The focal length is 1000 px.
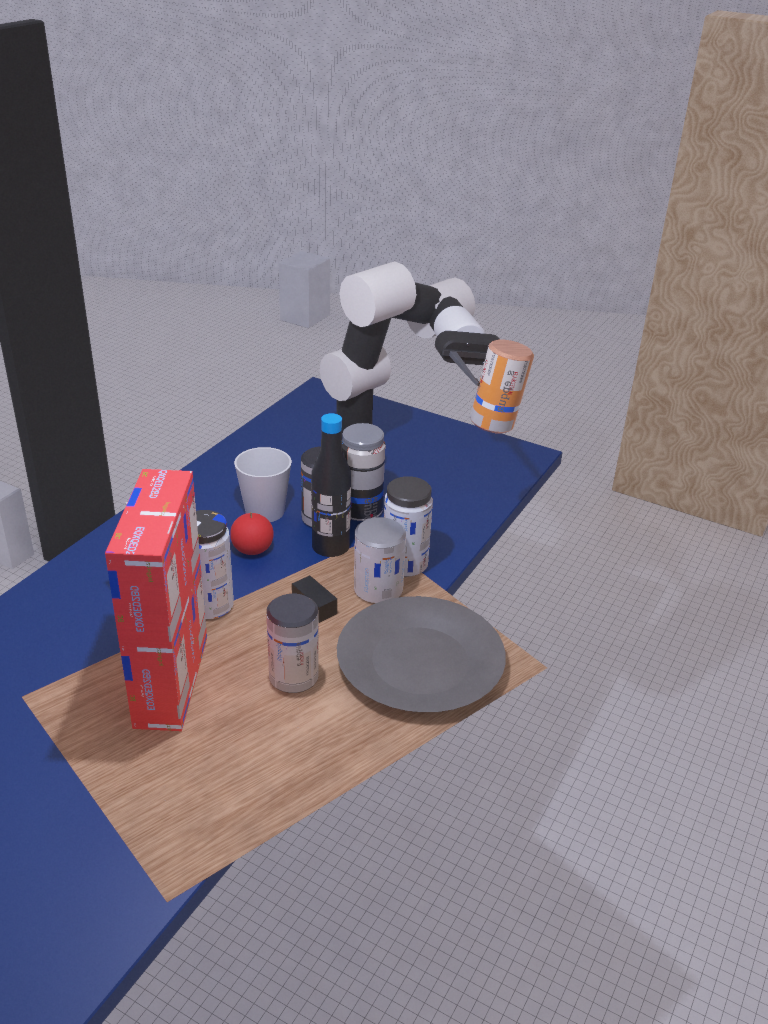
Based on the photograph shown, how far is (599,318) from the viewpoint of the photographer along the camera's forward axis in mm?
4439

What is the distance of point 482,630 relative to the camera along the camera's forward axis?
140.7cm

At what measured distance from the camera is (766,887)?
2.06 metres

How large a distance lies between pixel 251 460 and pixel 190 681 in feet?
1.52

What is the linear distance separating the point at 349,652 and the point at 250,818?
28.7 centimetres

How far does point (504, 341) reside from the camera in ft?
4.69

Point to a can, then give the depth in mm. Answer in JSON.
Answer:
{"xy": [292, 642], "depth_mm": 1261}

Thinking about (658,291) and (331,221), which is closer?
(658,291)

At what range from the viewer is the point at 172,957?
6.208 feet

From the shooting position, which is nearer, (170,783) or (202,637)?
(170,783)

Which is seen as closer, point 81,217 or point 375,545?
point 375,545

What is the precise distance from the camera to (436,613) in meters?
1.44

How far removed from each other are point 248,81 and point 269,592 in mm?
3232

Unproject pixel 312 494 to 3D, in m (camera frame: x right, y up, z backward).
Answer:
(-0.109, 0.027, -1.518)

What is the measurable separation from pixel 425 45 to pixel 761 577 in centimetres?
246.5

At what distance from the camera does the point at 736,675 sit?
2.58 m

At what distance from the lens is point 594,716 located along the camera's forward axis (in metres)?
2.44

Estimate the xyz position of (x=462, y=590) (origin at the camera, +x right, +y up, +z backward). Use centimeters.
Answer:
(22.3, -22.3, -282.9)
